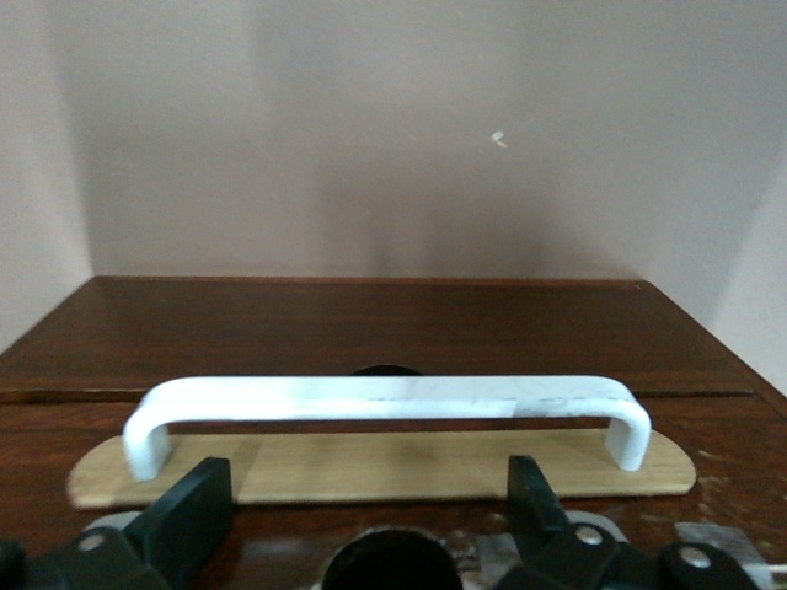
Relative to my fingers, the white handle is on my left.
In the tool frame, the up-or-down offset from the tool line to the white handle is 4 cm up.
